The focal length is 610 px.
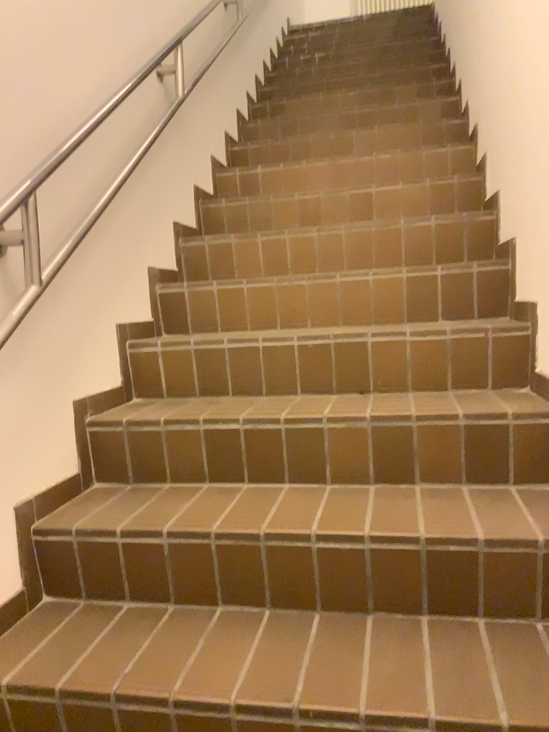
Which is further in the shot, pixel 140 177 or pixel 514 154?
pixel 140 177

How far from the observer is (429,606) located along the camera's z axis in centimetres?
121

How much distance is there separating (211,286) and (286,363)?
50 centimetres

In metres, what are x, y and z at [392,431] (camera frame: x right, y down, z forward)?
(0.29, 0.18, 1.48)

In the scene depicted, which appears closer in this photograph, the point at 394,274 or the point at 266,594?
the point at 266,594

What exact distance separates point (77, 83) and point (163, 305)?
29.1 inches

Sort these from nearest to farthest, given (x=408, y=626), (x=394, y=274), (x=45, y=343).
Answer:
1. (x=408, y=626)
2. (x=45, y=343)
3. (x=394, y=274)

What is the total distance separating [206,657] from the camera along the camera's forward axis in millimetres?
1118

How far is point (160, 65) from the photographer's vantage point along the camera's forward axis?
2270 millimetres

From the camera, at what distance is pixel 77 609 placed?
1342 mm

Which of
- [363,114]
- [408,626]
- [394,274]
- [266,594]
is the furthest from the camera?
[363,114]

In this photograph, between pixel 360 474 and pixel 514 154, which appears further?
pixel 514 154

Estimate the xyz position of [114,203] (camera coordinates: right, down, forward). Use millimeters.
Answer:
(-488, -476, 1874)

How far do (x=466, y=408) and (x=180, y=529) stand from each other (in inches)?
29.4

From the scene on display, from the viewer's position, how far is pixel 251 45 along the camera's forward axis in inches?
151

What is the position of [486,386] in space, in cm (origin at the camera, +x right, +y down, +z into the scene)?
(58, 8, 166)

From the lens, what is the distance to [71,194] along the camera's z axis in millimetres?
1619

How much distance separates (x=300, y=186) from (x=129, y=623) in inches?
78.6

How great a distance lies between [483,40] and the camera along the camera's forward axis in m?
2.18

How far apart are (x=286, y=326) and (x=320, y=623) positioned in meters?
0.97

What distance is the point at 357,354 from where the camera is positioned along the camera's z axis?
174 cm

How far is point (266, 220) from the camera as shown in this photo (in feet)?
8.21

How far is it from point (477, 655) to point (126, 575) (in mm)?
730
